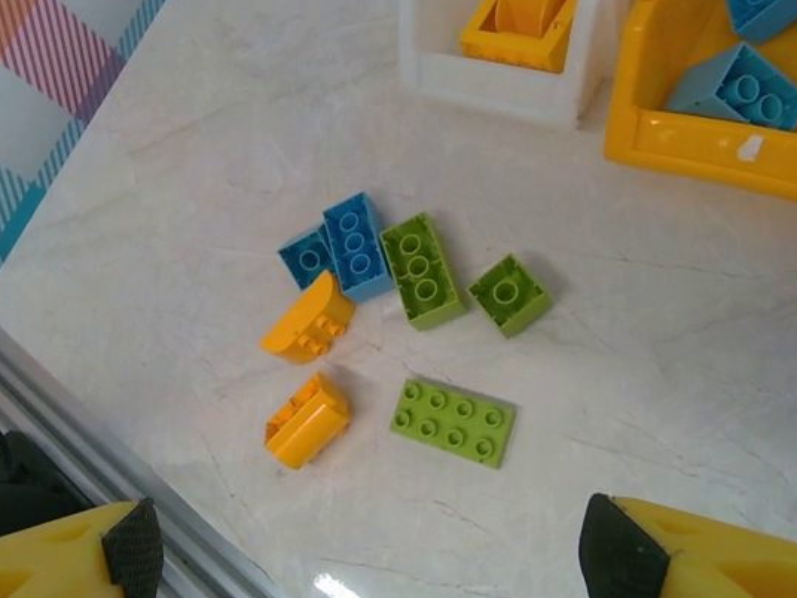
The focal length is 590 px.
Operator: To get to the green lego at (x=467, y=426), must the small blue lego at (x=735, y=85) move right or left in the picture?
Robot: left
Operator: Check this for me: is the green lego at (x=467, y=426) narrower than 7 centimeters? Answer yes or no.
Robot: yes
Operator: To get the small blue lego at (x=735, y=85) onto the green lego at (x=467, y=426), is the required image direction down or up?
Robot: down
